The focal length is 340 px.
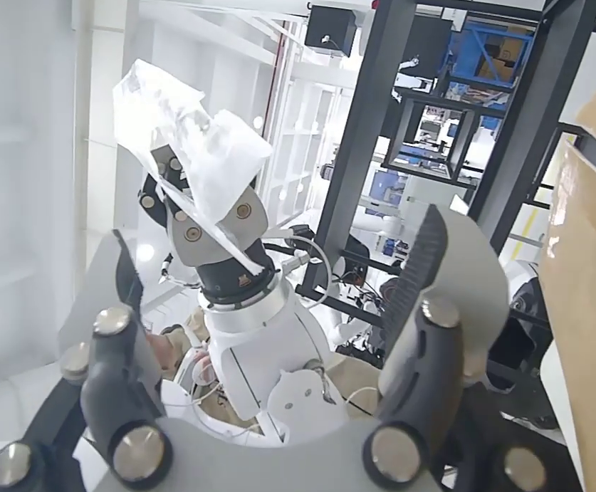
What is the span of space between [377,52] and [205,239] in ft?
1.963

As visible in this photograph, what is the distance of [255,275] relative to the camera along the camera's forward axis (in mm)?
260

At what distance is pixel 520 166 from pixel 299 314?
0.582 metres

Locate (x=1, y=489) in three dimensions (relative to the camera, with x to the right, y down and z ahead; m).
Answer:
(-0.056, 0.046, 0.063)

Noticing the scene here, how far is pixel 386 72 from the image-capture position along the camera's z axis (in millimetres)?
789

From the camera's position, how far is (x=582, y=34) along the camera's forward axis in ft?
1.770

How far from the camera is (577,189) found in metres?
0.227

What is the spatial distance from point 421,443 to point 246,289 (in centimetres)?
20.6

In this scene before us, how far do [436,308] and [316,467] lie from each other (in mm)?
40

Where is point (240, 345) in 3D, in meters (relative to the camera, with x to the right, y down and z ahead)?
(-0.048, 0.083, 0.279)

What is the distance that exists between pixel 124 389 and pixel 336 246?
0.856m

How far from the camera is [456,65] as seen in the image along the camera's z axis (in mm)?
3450

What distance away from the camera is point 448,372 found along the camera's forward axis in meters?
0.072

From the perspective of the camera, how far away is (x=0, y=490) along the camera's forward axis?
6.3 cm

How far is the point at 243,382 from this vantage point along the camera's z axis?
0.298 meters

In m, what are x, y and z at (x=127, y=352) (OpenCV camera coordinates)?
(-0.038, 0.024, 0.076)

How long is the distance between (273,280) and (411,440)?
0.216 metres

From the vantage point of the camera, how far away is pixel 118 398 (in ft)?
0.228
